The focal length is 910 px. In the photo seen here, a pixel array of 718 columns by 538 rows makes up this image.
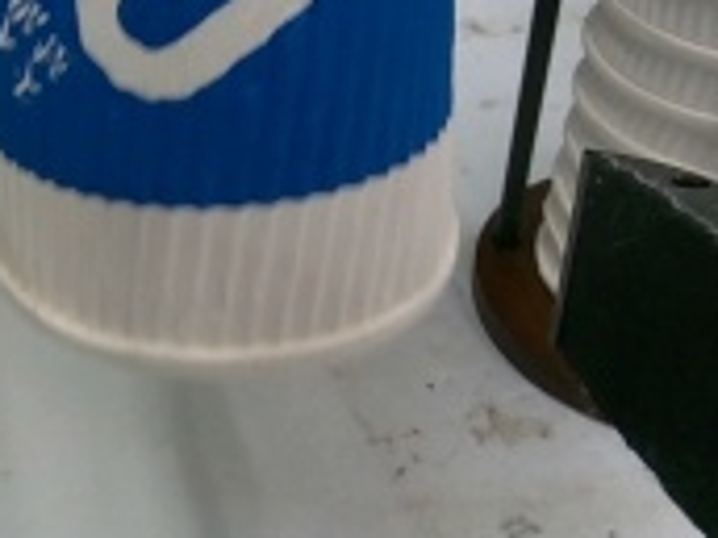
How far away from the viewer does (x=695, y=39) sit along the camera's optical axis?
20.7cm

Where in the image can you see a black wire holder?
(532, 277)

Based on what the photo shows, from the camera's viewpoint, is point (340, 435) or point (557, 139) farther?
point (557, 139)

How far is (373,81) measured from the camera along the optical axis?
0.108 metres

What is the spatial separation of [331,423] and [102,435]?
0.062 m

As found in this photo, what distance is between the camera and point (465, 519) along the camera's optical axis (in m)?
0.230

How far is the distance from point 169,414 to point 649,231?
6.91 inches

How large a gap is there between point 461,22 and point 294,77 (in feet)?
1.110

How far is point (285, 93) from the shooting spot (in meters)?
0.104

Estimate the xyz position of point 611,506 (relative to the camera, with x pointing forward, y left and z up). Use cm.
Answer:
(23.7, -5.9, -5.7)

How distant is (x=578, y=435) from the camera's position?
25.3 centimetres

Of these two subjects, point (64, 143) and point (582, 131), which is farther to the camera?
point (582, 131)

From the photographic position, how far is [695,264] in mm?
91

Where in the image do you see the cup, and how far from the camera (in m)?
(219,72), 0.101 m

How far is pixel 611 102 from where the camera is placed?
233 millimetres

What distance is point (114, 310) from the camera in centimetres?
11.7

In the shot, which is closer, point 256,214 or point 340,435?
point 256,214

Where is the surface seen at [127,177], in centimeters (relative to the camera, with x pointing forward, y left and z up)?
(10.8, 2.8, 1.1)

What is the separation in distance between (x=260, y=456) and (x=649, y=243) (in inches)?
6.28
